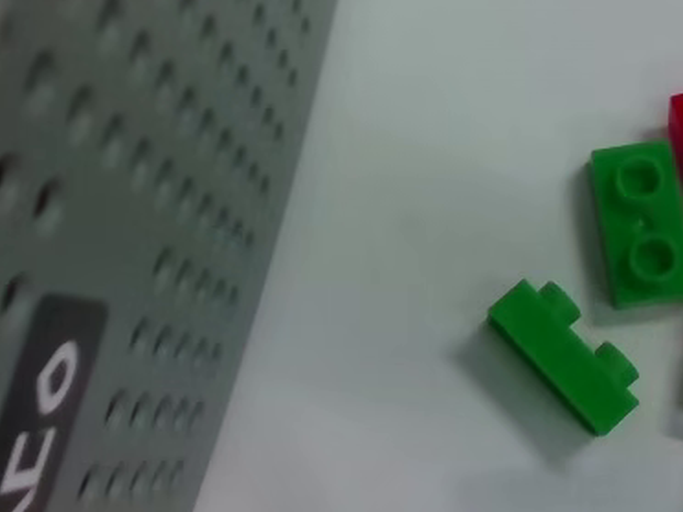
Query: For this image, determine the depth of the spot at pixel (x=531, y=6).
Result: It's roughly 230 mm from the lens.
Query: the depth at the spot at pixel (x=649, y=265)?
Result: Roughly 209 mm.
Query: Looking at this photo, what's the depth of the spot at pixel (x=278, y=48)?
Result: The camera is 182 mm from the spot at pixel (x=278, y=48).
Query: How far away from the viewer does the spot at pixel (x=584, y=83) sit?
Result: Its depth is about 226 mm.
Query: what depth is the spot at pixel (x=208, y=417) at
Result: The camera is 197 mm from the spot at pixel (x=208, y=417).
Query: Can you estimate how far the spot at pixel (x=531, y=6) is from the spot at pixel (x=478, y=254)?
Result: Around 53 mm.
